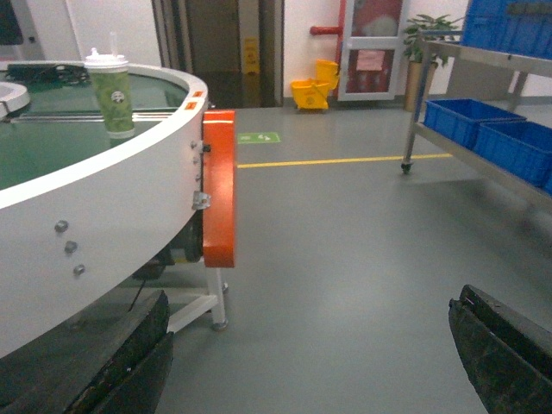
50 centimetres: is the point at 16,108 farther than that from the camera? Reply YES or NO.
YES
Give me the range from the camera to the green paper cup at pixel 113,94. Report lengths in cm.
That's 78.4 centimetres.
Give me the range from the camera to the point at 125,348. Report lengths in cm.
Maybe 7.5 centimetres.
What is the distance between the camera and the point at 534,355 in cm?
About 7.2 centimetres.
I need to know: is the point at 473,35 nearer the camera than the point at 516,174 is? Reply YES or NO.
NO
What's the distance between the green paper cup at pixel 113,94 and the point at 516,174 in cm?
roughly 172.3 centimetres
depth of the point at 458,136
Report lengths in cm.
Somewhere near 201.3 centimetres.
